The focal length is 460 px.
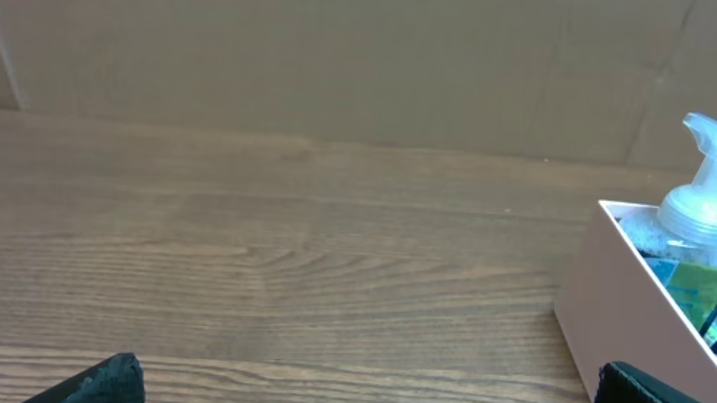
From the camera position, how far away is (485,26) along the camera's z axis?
545 millimetres

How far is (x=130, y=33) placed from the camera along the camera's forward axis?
0.556 m

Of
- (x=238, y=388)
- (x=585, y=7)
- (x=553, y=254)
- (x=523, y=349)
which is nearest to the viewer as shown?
(x=238, y=388)

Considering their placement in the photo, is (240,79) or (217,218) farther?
(240,79)

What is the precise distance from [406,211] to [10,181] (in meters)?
0.395

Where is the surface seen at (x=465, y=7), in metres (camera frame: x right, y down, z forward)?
(0.124, -0.223, 0.535)

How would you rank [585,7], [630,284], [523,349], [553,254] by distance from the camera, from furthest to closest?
[585,7] > [553,254] > [523,349] > [630,284]

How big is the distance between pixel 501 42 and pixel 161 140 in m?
0.428

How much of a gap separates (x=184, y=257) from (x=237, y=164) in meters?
0.174

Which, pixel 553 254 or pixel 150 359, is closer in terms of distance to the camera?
pixel 150 359

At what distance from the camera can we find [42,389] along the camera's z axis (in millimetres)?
272

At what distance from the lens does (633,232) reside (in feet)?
0.953

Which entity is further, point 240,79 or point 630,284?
point 240,79

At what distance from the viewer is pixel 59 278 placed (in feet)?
1.159

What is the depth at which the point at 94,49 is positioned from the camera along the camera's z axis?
1.857ft

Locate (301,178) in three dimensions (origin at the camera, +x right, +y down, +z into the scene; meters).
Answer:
(-0.063, -0.025, 0.519)

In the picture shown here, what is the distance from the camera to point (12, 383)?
0.898ft

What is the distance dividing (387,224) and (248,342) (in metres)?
0.189

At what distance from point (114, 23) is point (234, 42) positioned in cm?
13.8

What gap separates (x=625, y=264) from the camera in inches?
10.69

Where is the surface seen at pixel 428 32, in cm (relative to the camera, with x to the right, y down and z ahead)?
(8.3, -20.0, 54.9)

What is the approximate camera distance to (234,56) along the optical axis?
56.8 cm

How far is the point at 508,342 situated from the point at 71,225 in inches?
14.89
